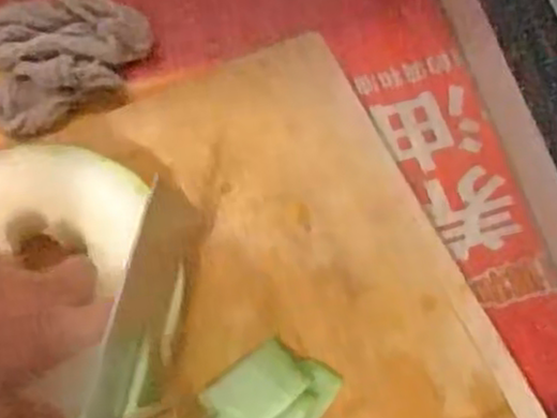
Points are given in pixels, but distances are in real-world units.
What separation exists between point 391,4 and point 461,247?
209 millimetres

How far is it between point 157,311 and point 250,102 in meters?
0.171

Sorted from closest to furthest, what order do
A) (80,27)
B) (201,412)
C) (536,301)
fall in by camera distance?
(201,412), (536,301), (80,27)

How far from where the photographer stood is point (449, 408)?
469 mm

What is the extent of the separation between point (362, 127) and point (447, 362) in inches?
6.77

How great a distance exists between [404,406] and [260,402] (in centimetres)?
8.8

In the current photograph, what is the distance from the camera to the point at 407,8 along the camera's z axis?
0.617 meters

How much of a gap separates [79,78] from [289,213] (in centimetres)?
18.5

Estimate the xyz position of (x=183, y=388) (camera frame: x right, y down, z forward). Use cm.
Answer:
(-5.9, 11.2, 47.7)

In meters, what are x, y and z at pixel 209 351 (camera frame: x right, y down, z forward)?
(-0.044, 0.091, 0.489)

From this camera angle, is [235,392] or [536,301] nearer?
[235,392]

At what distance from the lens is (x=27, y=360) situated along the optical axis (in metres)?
0.397

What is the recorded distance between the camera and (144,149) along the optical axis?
53.9cm

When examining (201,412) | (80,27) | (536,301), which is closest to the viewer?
(201,412)

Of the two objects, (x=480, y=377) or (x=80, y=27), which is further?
(x=80, y=27)

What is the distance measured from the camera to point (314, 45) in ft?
1.854

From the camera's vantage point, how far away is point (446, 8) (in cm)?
61.0

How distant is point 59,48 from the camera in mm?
562

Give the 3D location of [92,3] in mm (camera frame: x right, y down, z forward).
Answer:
(-137, -151, 567)

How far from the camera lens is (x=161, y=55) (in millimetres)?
604

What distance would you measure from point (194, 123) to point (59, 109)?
4.21 inches

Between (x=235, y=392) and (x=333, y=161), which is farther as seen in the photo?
(x=333, y=161)

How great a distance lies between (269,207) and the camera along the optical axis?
525mm
